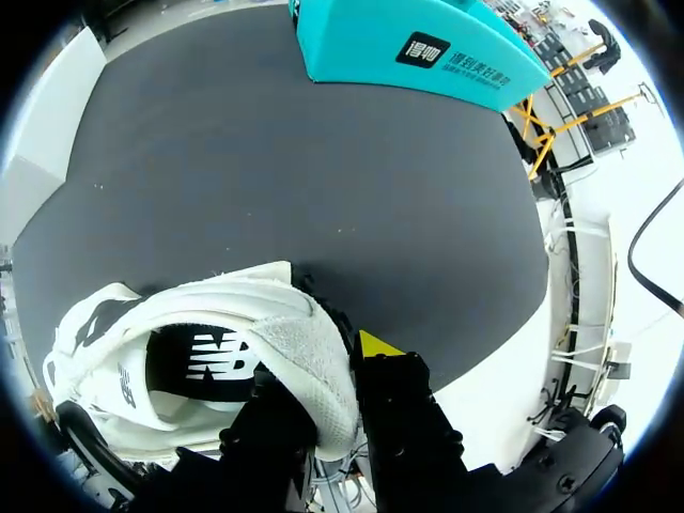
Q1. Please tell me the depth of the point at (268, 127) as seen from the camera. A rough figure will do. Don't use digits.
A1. Eight inches

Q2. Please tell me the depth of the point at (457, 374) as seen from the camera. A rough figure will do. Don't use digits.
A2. Nine inches

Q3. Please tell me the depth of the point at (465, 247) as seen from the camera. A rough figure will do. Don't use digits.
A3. Ten inches

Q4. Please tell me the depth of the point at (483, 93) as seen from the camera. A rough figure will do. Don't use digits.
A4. Ten inches

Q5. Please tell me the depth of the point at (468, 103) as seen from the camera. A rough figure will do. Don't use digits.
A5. Eleven inches

